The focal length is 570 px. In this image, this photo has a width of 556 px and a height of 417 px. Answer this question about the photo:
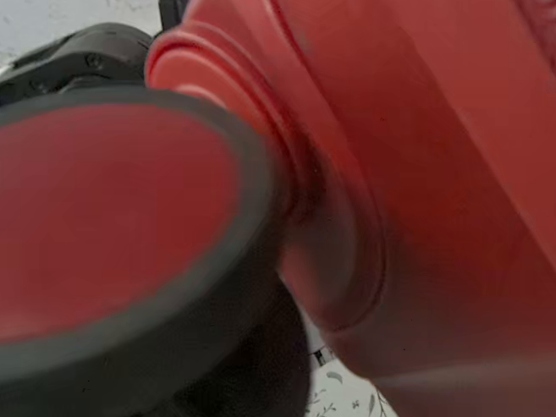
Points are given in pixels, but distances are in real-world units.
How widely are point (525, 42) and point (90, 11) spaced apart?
2.100 ft

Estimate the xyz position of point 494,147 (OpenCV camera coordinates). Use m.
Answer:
(0.027, -0.007, 0.068)

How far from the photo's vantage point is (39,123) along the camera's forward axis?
0.100m

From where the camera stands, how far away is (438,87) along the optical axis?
7.1 centimetres

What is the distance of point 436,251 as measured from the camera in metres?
0.087

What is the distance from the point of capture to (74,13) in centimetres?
64.7

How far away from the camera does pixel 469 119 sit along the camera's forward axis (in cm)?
7.0

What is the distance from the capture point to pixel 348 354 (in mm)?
119

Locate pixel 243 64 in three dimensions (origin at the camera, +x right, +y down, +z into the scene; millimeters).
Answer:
(-4, -21, 99)

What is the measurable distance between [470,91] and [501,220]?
0.018 metres

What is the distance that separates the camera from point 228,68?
0.101 m

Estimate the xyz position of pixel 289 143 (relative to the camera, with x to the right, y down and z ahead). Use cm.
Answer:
(0.3, -1.0, 9.7)

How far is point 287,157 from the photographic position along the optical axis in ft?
0.318

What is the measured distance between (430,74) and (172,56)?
5.5cm

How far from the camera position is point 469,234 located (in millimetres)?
80

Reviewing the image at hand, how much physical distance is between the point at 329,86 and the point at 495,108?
0.028 meters
